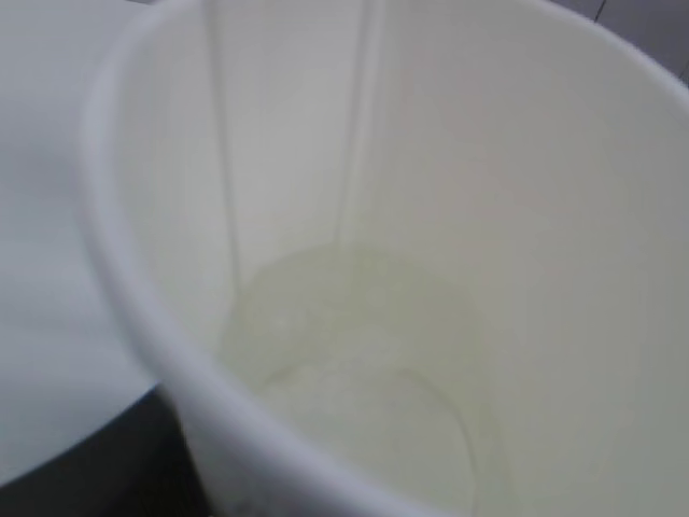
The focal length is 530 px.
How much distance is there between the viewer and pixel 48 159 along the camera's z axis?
265 mm

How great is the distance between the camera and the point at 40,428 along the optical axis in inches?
6.72

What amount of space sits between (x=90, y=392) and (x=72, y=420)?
11mm

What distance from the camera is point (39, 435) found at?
0.555 ft

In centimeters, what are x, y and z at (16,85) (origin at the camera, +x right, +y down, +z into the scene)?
(-18.8, -8.9, 30.6)

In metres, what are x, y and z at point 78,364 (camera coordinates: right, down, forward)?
(-0.094, 0.044, 0.188)

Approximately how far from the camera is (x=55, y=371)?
0.609ft

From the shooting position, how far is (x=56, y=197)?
247 millimetres

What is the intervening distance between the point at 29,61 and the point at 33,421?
0.246 metres

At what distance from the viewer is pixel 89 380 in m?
0.185

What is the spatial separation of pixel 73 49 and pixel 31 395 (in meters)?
0.254

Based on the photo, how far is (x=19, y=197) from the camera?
0.243 meters

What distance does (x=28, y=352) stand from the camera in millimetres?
189

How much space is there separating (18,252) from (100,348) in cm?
6.3

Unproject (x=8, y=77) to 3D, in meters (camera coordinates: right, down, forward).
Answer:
(-0.196, -0.095, 0.311)

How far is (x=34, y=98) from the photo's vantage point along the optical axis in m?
0.300
